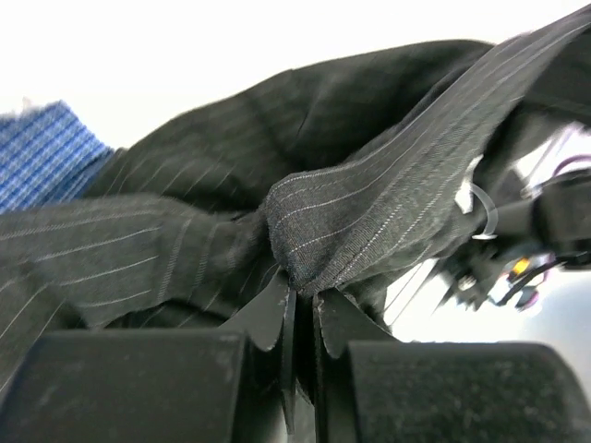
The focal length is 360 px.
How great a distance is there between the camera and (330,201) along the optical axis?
114 mm

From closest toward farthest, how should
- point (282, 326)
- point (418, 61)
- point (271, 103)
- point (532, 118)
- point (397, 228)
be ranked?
point (282, 326) → point (397, 228) → point (532, 118) → point (418, 61) → point (271, 103)

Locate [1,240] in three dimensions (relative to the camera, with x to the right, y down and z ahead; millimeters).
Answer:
(-138, 8, 164)

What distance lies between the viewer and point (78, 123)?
0.241 metres

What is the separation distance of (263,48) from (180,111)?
10.6 cm

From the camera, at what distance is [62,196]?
0.231 m

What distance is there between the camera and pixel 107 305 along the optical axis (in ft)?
0.588

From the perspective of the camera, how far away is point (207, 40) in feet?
0.973

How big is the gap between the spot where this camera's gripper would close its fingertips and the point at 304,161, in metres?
0.148

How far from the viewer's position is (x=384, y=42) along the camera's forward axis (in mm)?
406

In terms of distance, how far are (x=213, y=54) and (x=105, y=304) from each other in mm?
216

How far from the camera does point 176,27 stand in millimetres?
285

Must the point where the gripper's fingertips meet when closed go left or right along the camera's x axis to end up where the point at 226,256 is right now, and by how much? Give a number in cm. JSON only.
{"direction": "left", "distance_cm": 3.5}

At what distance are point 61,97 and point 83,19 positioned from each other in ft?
0.194

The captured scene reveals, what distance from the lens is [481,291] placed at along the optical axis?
0.398 metres

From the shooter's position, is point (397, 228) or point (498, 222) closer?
point (397, 228)

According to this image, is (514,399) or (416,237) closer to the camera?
(514,399)

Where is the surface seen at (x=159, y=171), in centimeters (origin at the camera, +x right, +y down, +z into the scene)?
(-9.4, -3.4, 24.0)

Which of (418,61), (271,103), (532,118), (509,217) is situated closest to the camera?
(532,118)

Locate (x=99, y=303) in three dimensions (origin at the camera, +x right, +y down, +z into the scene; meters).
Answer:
(-0.100, 0.040, 0.178)

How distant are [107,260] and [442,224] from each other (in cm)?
15.0

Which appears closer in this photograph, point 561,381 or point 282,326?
point 561,381

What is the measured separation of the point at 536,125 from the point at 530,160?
400 millimetres

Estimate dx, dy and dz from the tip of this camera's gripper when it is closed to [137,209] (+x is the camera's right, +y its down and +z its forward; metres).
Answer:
(-0.080, -0.025, 0.025)

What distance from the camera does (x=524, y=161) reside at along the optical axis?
49.4cm

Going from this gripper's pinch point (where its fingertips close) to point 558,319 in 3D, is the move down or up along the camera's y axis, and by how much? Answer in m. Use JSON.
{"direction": "down", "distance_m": 0.108}

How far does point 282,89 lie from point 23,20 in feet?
0.584
